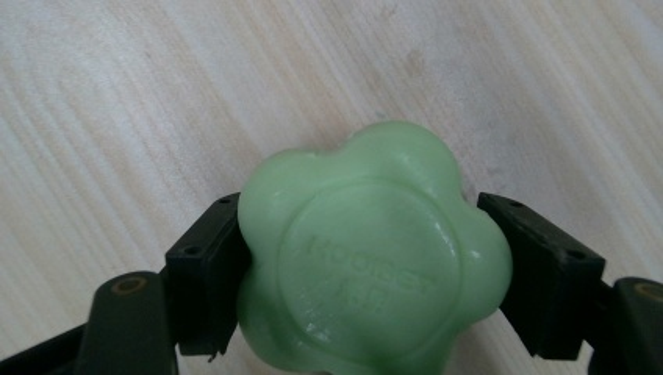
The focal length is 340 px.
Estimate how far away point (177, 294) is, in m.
0.065
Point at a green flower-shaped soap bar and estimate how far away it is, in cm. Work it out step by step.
Location: (380, 269)
Endpoints: (250, 248), (507, 248)
Apparent span = 507 - 250 = 257 px
True span ≈ 5.3 cm
Depth = focal length · true span / apparent span = 340 · 5.3 / 257 = 7.0 cm
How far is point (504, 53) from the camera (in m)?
0.104
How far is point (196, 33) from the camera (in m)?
0.100
